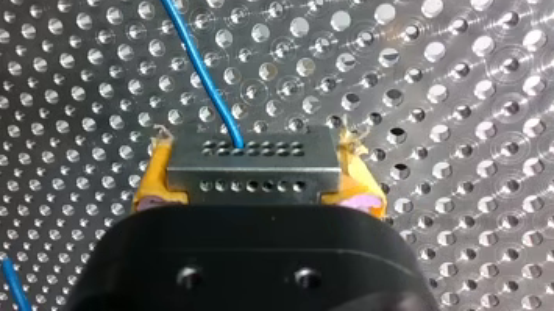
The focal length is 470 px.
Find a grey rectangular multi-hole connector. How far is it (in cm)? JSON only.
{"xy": [283, 171], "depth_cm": 11.2}
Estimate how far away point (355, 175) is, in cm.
11.8
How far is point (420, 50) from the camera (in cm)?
21.6
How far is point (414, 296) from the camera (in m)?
0.07
